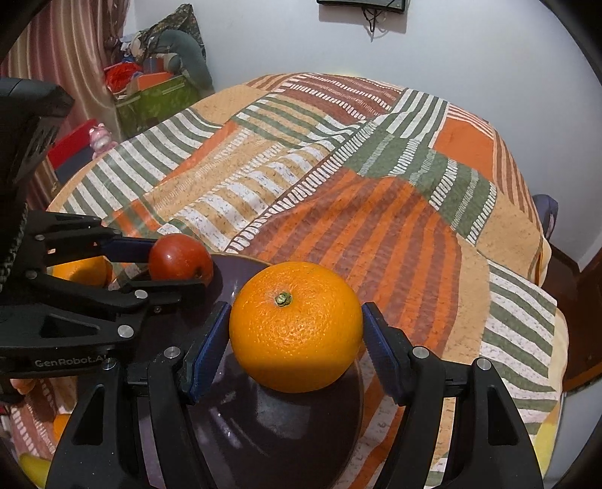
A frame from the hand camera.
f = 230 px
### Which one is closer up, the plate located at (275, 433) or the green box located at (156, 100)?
the plate

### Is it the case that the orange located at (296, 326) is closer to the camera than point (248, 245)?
yep

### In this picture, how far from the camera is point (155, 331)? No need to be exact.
136 mm

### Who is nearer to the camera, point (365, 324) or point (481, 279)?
point (365, 324)

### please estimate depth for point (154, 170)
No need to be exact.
270 mm

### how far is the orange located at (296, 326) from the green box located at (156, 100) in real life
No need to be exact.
1470 mm

